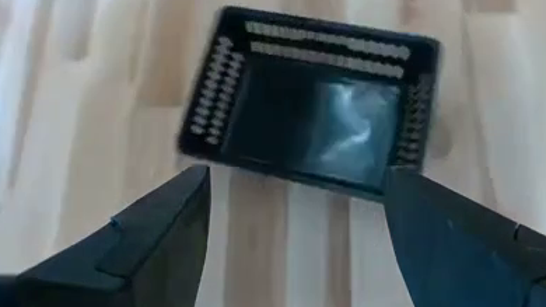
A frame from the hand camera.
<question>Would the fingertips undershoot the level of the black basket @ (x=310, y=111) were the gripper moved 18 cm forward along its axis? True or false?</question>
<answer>true</answer>
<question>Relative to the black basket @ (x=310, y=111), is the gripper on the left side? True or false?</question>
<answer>true</answer>
